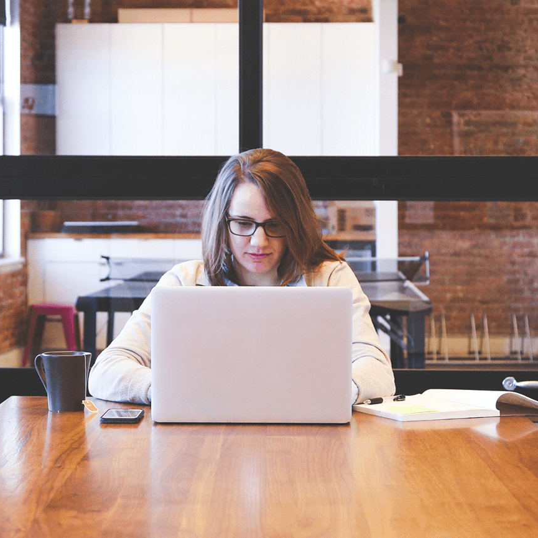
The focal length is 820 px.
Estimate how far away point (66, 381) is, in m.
1.55
